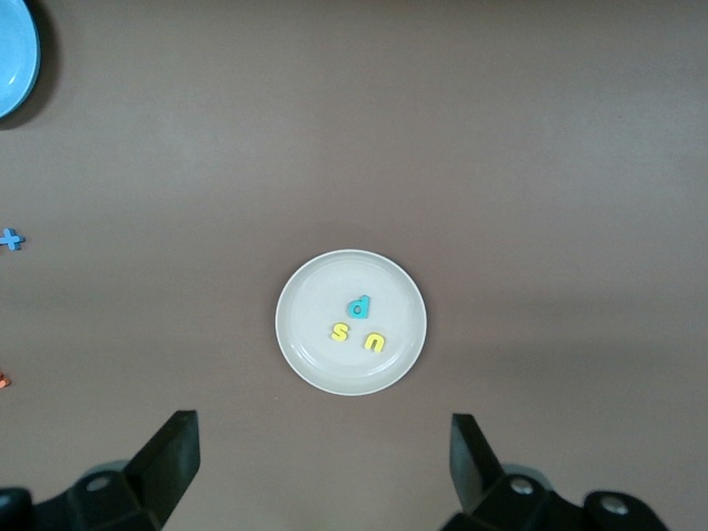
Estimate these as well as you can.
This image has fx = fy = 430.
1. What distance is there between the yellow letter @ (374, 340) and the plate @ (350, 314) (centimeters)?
4.8
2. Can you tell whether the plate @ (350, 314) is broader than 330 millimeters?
No.
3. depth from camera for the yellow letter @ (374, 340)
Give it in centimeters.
57.8
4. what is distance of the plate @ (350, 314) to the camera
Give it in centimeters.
57.7
